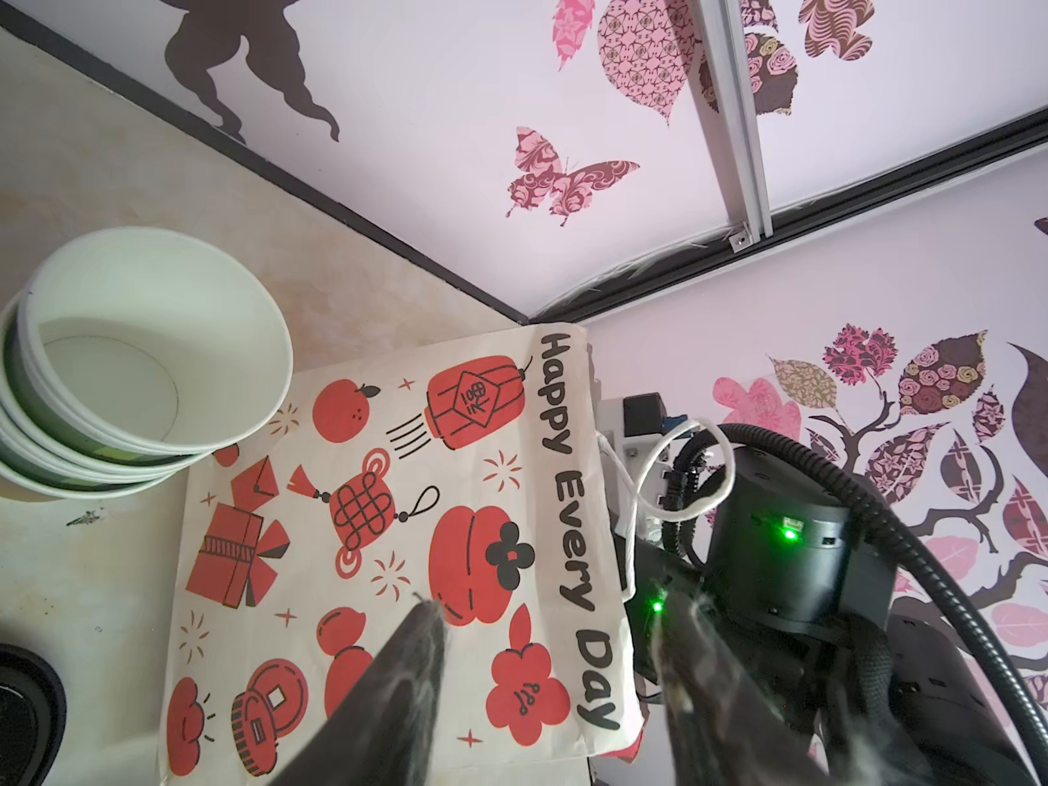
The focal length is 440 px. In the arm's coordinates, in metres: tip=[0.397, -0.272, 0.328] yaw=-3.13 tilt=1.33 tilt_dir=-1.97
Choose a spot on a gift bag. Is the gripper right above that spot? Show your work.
Gift bag: pixel (417, 481)
Where the gripper would land: (33, 688)
Error right in the image: about 0.071 m
Error up in the image: about 0.088 m
Image right, in the arm's axes = (cos(yaw), sin(yaw)) = (cos(-3.13), sin(-3.13)) = (-1.000, -0.012)
Image up, in the arm's axes = (-sin(yaw), cos(yaw)) = (0.012, -1.000)
Move = error right * image right + error up * image up = 0.071 * (-1.000, -0.012) + 0.088 * (0.012, -1.000) = (-0.070, -0.089) m
Goal = tip + move = (0.397, -0.272) + (-0.070, -0.089) = (0.327, -0.361) m
Length of the move = sqrt((-0.070)^2 + (-0.089)^2) = 0.113 m
Lined up (within 0.02 m)? 0.113 >= 0.02, so no
